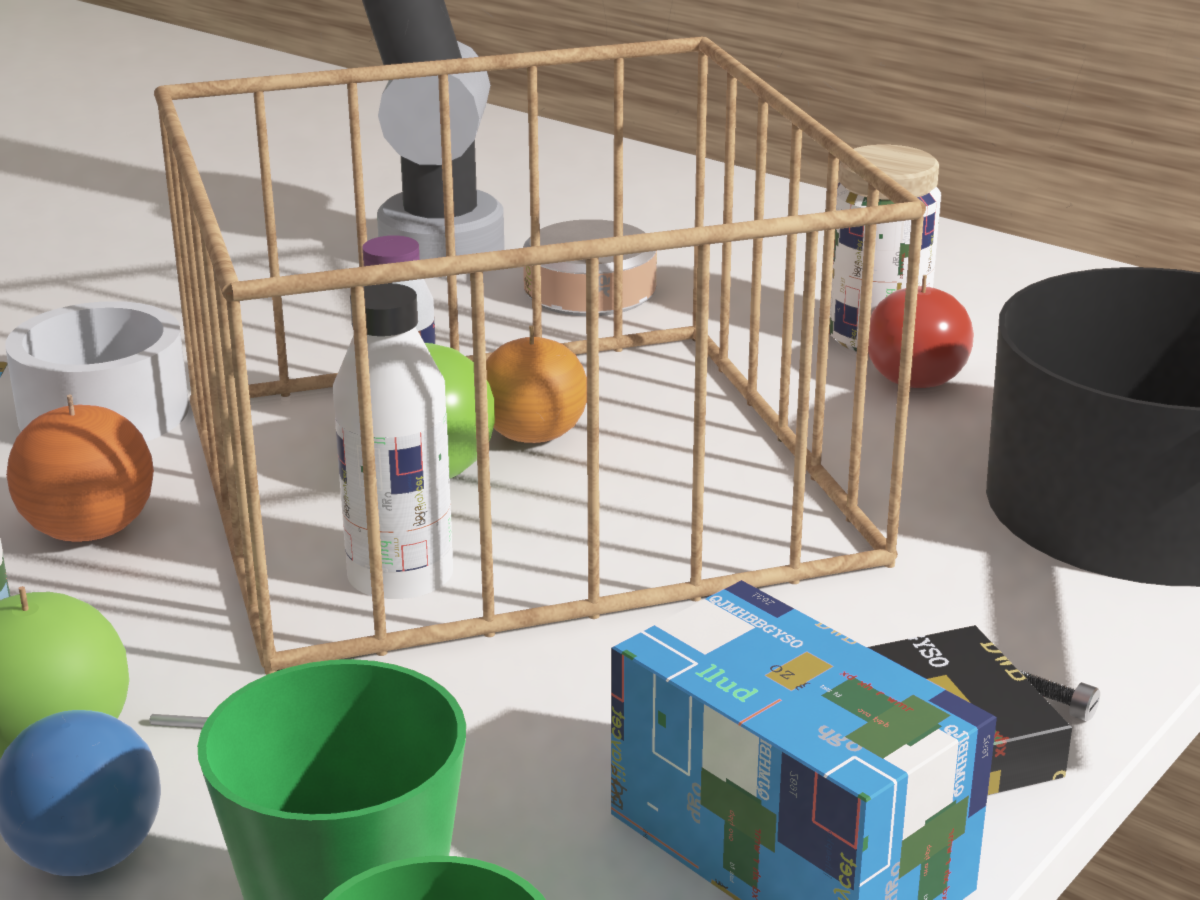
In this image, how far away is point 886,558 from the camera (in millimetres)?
915

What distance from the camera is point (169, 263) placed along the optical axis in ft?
4.150

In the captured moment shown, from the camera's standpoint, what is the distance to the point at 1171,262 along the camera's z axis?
1239 millimetres

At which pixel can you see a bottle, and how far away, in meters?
(397,450), 0.859 meters

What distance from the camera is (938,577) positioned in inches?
35.90

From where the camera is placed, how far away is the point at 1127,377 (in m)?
1.032

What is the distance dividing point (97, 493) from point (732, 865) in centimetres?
38.0

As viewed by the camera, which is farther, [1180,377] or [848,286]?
[848,286]

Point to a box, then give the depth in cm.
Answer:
(795, 758), 65.5 cm

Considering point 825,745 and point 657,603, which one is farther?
point 657,603

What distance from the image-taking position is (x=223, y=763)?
66.3cm

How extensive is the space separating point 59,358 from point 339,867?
21.35 inches

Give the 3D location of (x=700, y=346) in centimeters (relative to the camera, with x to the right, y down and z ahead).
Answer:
(4.4, -4.5, 83.2)

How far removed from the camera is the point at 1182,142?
120.3 cm

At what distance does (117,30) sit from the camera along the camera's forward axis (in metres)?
1.769

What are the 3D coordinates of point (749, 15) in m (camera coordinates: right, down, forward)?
(0.108, -0.315, 1.374)

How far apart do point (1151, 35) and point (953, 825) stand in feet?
2.228

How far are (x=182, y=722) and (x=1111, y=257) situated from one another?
0.734 meters

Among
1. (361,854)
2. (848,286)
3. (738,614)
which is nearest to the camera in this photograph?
(361,854)
